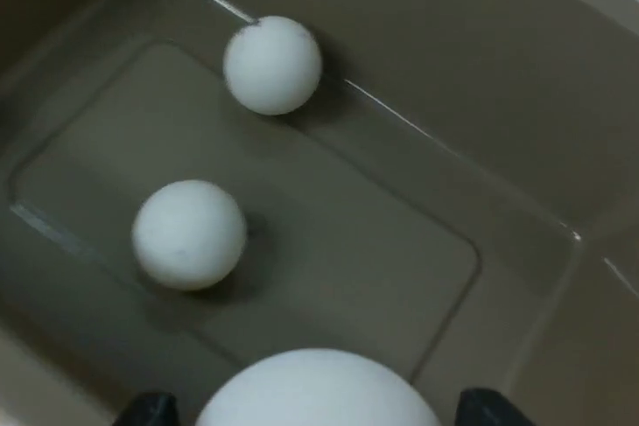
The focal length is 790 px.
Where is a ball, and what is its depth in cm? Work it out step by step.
Location: (273, 57)
Opposite edges: (228, 90), (317, 43)
Span in pixels = sqrt((317 - 228)^2 + (90 - 43)^2) = 101 px
True span: about 4.1 cm
Depth = focal length * true span / span in pixels = 790 * 4.1 / 101 = 32.1 cm
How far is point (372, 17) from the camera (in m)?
0.334
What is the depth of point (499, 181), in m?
0.352
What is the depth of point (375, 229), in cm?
33.2
